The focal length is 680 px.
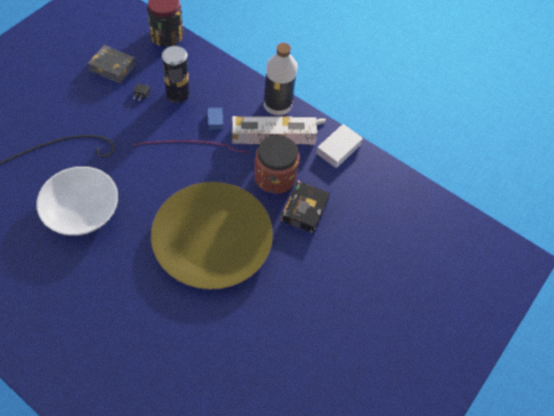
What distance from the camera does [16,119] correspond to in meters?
1.466

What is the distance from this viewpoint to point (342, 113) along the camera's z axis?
99.08 inches

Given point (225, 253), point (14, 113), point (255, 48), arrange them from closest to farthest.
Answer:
1. point (225, 253)
2. point (14, 113)
3. point (255, 48)

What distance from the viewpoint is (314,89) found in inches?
101.14

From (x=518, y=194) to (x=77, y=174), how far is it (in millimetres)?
1592

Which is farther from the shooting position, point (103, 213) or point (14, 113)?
point (14, 113)

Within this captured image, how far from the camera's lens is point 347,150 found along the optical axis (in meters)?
1.452

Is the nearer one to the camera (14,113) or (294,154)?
(294,154)

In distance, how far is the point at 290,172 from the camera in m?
1.353

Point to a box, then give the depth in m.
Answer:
(339, 145), 1.457 m

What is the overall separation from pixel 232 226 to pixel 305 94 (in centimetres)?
129.6

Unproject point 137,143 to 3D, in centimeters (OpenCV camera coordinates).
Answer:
(-29.9, -13.8, 145.0)

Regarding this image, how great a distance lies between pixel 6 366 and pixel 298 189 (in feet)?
2.081

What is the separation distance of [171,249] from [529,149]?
1638mm

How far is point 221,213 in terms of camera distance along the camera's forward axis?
1375 mm

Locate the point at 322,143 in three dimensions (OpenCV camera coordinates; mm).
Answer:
(97, -138, 1457)

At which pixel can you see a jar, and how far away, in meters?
[165, 18], 1.526 meters

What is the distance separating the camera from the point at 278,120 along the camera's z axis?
1.462m

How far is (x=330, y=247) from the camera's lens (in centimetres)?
135.6
